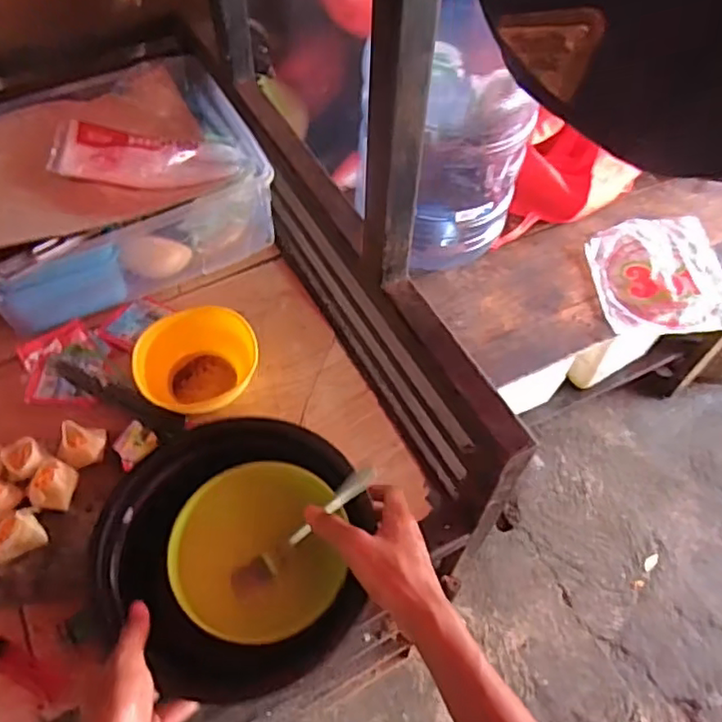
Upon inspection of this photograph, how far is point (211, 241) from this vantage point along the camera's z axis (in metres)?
0.791

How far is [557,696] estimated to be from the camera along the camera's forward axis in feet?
4.427

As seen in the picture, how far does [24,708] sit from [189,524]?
20.6 cm

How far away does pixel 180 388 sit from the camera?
0.710 metres

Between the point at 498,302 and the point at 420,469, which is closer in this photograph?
the point at 420,469

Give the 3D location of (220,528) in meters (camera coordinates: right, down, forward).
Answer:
(-0.127, 0.152, 0.574)

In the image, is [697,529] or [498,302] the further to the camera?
[697,529]

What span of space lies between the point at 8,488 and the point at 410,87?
524 millimetres

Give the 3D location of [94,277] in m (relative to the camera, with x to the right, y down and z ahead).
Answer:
(-0.316, -0.099, 0.751)

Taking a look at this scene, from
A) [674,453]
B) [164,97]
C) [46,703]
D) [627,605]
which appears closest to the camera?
[46,703]

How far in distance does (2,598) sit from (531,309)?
33.82 inches

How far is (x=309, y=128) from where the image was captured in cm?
105.8

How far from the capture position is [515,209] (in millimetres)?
1215

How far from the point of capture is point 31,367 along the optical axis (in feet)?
2.414

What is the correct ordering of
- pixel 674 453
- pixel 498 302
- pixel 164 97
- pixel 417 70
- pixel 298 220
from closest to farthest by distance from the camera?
pixel 417 70 → pixel 298 220 → pixel 164 97 → pixel 498 302 → pixel 674 453

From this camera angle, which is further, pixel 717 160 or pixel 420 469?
pixel 420 469

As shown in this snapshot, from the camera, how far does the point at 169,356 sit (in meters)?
0.708

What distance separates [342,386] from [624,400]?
4.308ft

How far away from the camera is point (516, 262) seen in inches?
45.37

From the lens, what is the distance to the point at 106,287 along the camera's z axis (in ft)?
2.529

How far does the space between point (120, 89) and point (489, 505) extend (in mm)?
709

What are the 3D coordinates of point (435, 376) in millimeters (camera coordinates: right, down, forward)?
(65, 14, 554)

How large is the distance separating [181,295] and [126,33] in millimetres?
364
